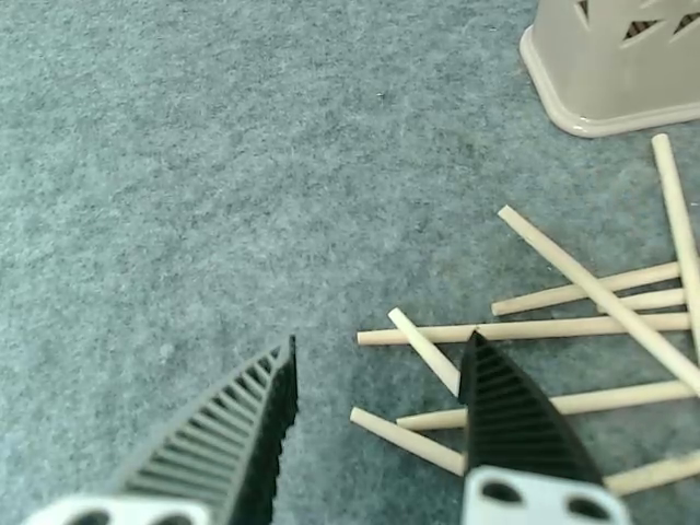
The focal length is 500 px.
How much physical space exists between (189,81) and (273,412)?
14.6 centimetres

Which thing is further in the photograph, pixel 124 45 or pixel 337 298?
pixel 124 45

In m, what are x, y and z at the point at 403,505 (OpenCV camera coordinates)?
(0.019, 0.071, 0.141)

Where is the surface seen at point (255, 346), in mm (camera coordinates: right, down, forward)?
(-26, 29, 158)

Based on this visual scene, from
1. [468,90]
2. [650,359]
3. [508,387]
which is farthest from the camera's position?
[468,90]

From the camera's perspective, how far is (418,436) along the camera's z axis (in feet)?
0.467

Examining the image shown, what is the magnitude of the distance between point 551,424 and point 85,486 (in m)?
0.130

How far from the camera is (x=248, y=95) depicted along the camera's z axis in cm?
19.4

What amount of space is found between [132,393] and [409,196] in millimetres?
111

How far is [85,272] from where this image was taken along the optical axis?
0.557 ft

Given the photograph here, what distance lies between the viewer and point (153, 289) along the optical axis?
167mm

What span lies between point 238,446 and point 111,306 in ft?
0.314

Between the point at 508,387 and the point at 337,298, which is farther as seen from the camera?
the point at 337,298

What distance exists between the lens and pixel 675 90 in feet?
0.552

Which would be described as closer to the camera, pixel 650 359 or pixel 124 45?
pixel 650 359

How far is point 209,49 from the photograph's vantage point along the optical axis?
205mm

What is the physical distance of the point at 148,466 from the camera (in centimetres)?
8.6

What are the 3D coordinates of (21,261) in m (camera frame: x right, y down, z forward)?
(-0.108, 0.003, 0.172)

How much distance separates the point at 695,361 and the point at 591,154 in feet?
0.244

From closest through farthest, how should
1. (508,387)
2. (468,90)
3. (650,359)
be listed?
1. (508,387)
2. (650,359)
3. (468,90)

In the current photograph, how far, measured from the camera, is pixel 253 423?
0.316 ft

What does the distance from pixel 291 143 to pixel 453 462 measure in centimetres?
12.0

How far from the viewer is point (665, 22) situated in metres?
0.145
